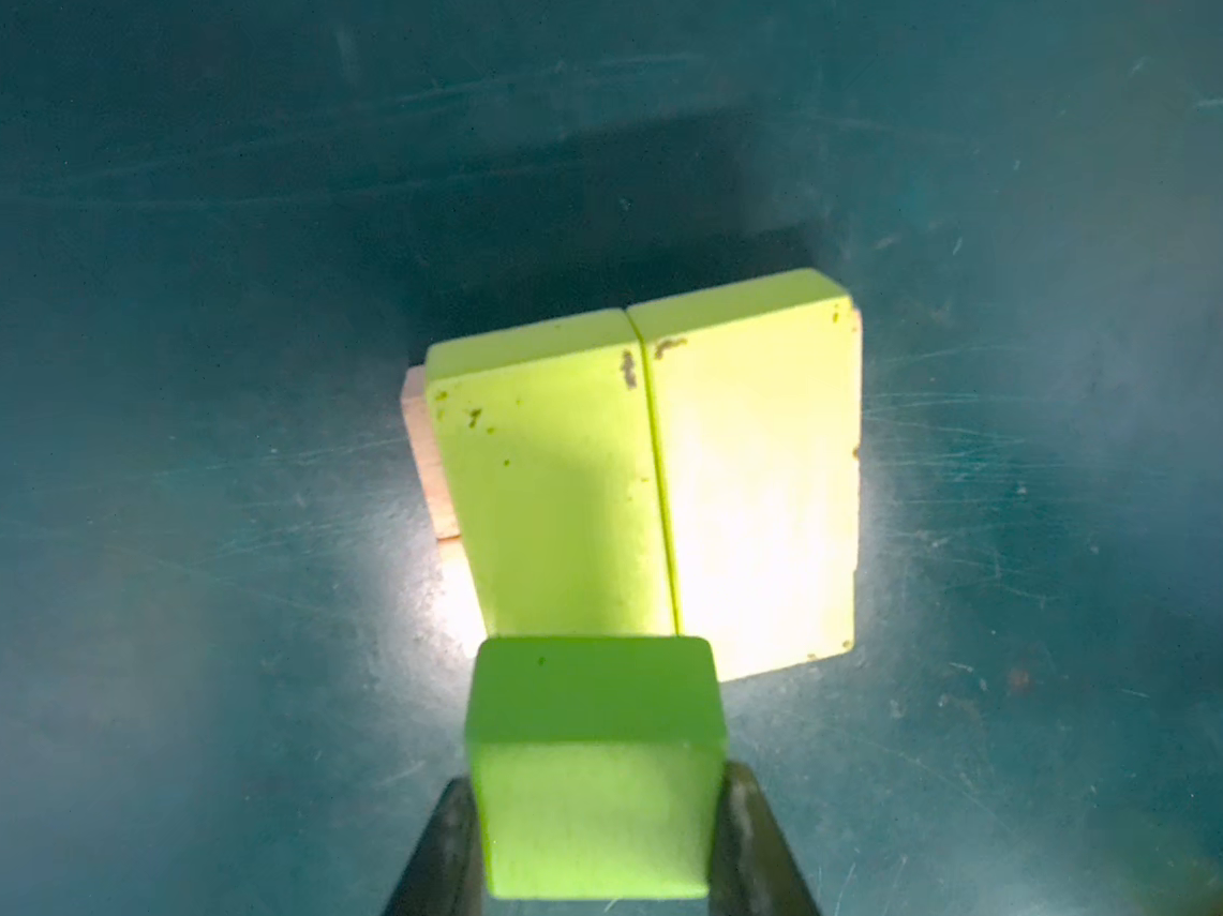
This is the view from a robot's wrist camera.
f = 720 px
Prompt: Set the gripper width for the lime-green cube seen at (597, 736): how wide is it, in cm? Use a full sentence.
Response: Side to side, the width of the lime-green cube seen at (597, 736) is about 3.0 centimetres.

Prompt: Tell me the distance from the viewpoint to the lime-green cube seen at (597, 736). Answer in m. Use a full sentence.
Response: The z-distance from the camera to the lime-green cube seen at (597, 736) is 0.085 metres.

